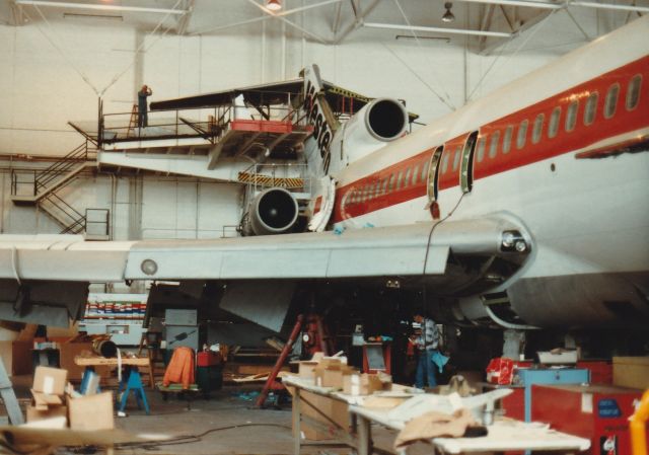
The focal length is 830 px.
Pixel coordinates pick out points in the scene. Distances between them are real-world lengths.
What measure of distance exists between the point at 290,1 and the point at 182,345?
1833cm

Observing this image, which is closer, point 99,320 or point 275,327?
point 275,327

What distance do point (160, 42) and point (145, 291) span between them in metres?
8.45

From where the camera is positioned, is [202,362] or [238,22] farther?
[238,22]

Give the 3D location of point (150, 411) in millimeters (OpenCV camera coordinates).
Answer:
(-2625, 2785, 12500)

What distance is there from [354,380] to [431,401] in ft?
4.32

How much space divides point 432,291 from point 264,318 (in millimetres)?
2627

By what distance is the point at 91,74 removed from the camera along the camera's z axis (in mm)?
27500

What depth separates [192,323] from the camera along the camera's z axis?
13.1m

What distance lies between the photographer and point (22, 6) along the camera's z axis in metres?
26.8

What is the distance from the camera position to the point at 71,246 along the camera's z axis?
452 inches

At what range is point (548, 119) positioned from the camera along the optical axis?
9141 mm

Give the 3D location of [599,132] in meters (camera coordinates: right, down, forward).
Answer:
(2.75, -0.95, 8.27)

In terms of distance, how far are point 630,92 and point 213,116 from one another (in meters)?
21.1

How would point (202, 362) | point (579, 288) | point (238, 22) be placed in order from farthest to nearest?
point (238, 22)
point (202, 362)
point (579, 288)

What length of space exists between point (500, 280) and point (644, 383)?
327 centimetres

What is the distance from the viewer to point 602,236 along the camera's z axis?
832 centimetres

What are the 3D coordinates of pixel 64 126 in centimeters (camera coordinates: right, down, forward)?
(-864, -337, 2752)

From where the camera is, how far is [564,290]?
9.03 meters

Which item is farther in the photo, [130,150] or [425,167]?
[130,150]

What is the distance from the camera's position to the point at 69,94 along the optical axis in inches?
1080

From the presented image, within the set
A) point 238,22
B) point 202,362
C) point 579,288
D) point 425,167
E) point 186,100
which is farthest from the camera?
point 238,22

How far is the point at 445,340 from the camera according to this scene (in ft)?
54.3
